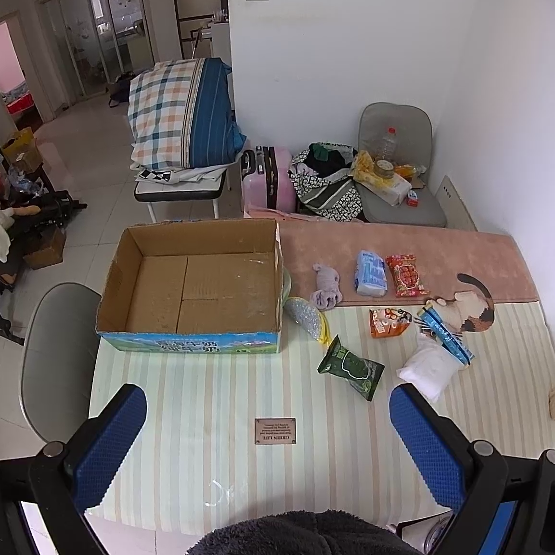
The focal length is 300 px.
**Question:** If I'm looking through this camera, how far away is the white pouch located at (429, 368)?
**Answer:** ~45.9 cm.

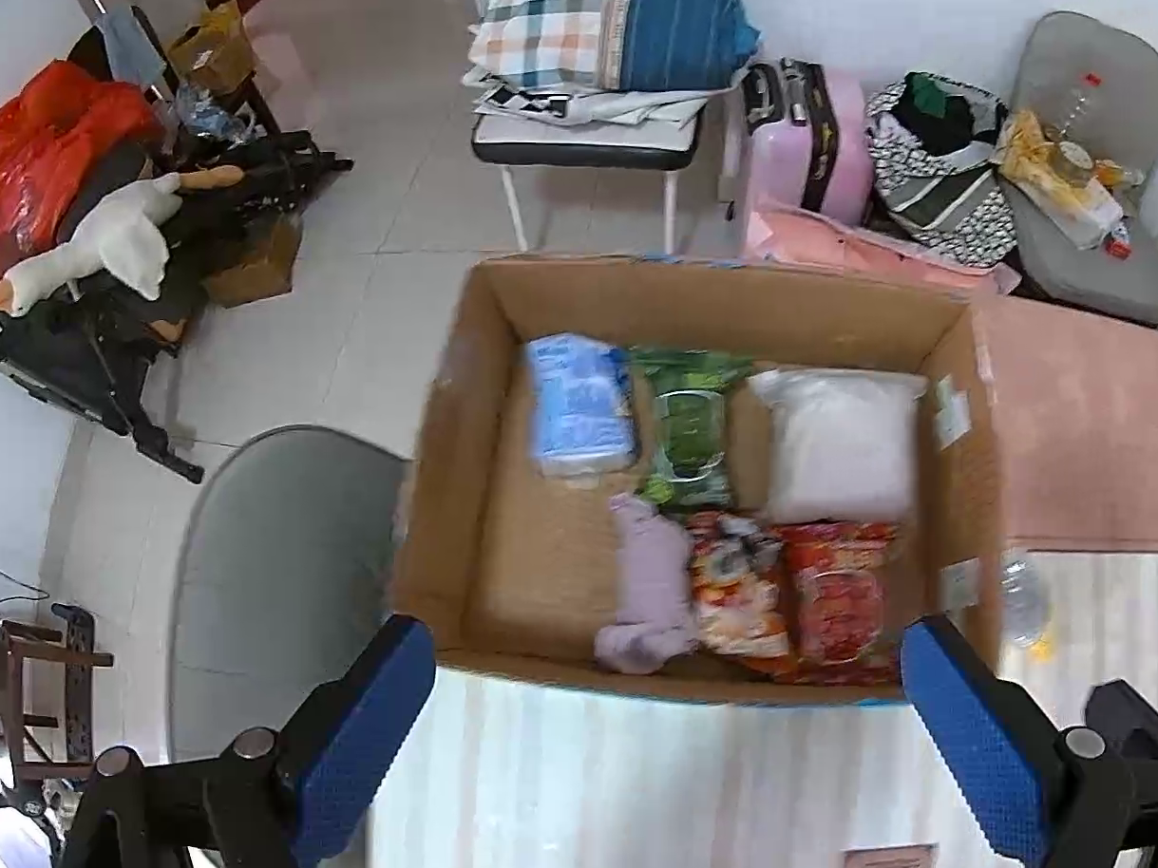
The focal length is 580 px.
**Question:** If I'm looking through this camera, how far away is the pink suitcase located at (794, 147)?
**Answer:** ~83.3 cm.

